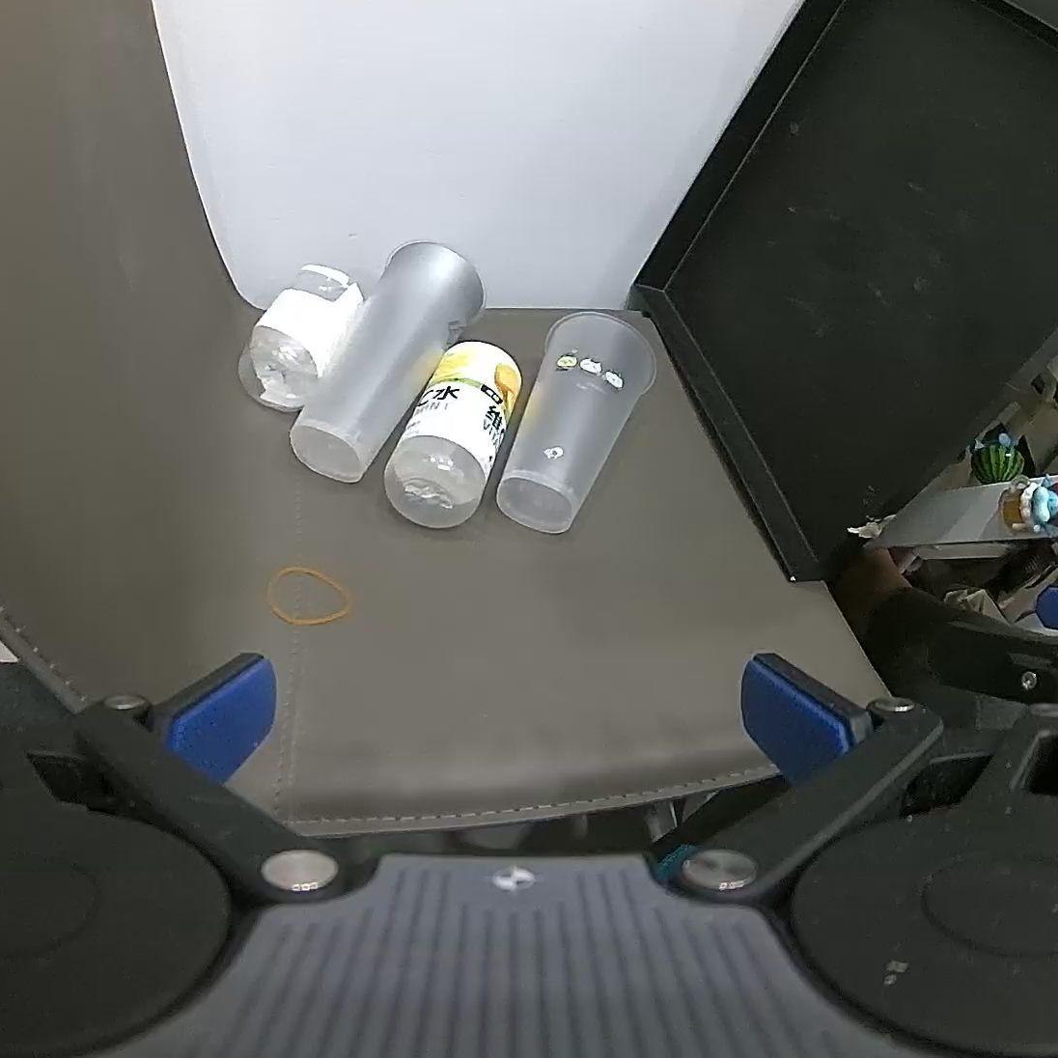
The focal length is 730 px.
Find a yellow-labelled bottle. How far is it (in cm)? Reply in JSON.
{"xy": [457, 434], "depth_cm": 43.6}
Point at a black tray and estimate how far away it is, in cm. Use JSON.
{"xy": [934, 270], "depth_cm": 41.4}
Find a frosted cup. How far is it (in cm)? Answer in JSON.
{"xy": [389, 372], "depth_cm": 46.6}
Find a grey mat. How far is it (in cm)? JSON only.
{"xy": [568, 618], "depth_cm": 43.1}
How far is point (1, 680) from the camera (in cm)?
29.5
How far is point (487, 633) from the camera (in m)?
0.412
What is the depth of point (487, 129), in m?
0.524
